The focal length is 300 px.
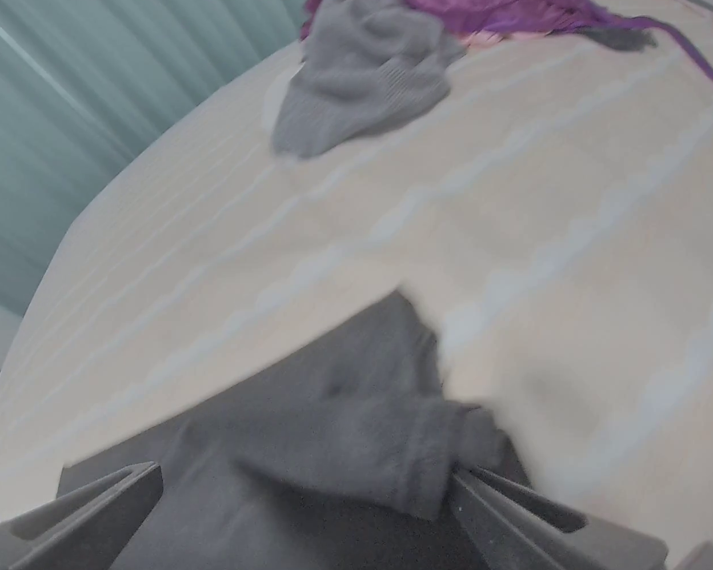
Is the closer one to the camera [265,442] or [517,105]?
[265,442]

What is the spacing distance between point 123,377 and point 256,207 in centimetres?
19.2

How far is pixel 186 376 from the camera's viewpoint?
16.6 centimetres

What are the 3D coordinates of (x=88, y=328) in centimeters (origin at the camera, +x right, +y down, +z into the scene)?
(-33.3, 4.6, 27.2)

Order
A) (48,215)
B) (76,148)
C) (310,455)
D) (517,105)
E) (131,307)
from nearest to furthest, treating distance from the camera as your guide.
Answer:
(310,455) < (517,105) < (131,307) < (76,148) < (48,215)

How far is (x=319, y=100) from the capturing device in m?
0.248

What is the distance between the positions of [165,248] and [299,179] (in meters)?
0.176

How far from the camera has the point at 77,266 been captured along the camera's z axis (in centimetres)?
45.9

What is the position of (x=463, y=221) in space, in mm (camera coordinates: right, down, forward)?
(60, -35, 164)

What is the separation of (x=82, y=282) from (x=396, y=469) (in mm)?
574

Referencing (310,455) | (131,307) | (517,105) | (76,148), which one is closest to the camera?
(310,455)

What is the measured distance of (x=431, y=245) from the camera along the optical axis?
16.2 centimetres

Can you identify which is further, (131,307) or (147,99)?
(147,99)

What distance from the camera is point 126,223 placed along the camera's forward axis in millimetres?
429

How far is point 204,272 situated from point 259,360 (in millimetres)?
115

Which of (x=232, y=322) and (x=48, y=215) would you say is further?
(x=48, y=215)

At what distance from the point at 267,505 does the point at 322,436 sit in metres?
0.039

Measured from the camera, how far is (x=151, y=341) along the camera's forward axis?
204mm

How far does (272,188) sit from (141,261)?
7.69 inches

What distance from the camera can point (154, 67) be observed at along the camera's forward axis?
0.944 metres

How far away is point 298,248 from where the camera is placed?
0.651 feet

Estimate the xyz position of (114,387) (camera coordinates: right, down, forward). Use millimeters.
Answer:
(-205, 85, 189)

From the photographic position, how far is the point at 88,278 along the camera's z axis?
37.7 centimetres
